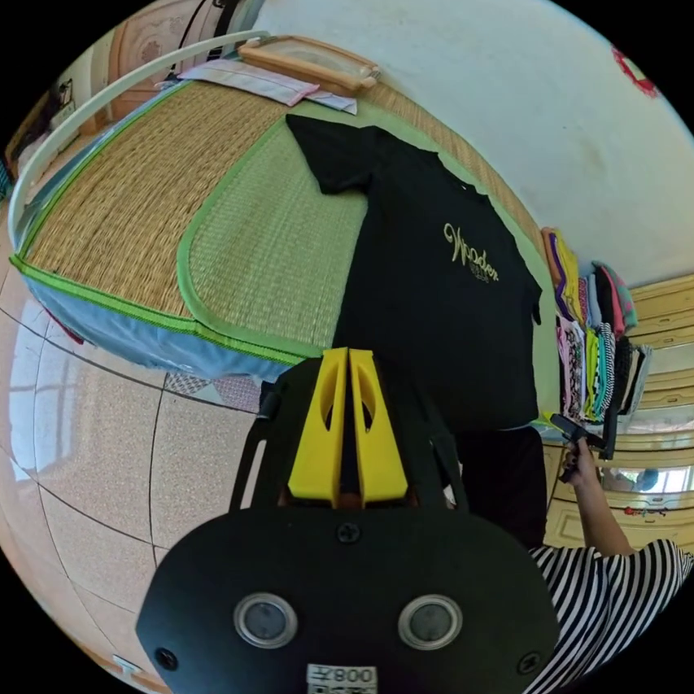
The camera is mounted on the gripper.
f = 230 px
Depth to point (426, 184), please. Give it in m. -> about 0.473 metres
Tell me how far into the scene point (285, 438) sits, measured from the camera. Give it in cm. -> about 7.4 centimetres
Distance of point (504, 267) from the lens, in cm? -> about 59.2 centimetres
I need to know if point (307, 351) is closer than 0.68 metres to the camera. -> yes
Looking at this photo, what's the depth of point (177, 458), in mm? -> about 646 millimetres
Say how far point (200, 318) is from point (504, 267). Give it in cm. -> about 77.8 centimetres
